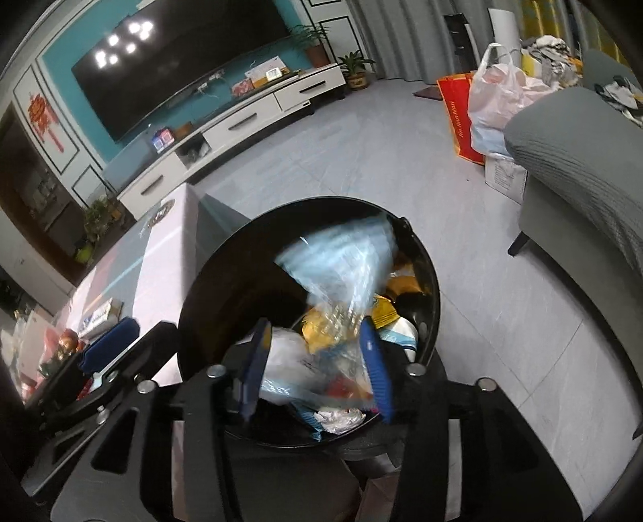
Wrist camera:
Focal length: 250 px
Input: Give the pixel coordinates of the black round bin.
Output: (209, 261)
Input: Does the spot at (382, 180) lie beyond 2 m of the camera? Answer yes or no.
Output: no
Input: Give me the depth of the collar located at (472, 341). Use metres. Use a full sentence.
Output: I can't spot any collar.
